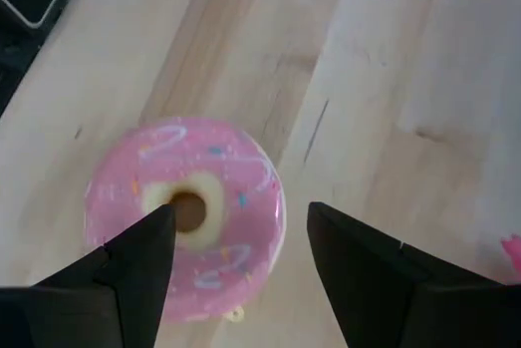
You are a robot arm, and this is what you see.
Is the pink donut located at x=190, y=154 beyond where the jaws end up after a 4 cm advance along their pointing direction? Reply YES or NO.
NO
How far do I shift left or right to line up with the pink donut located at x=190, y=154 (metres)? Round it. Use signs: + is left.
+0.02
